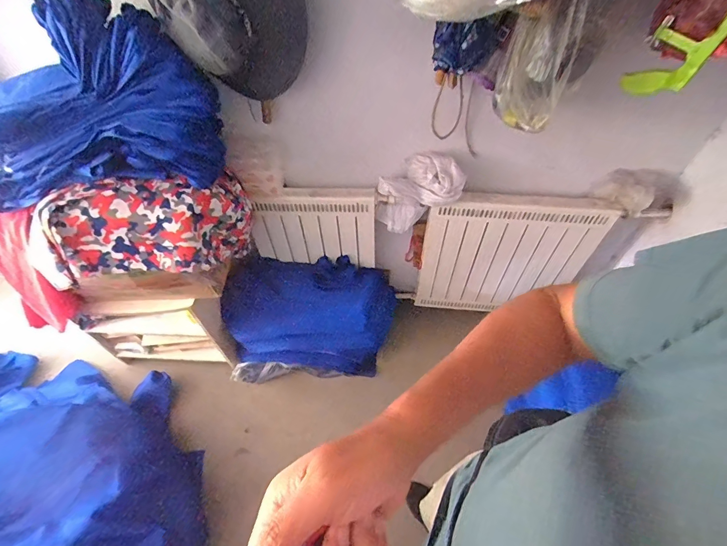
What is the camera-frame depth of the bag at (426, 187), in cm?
119.0
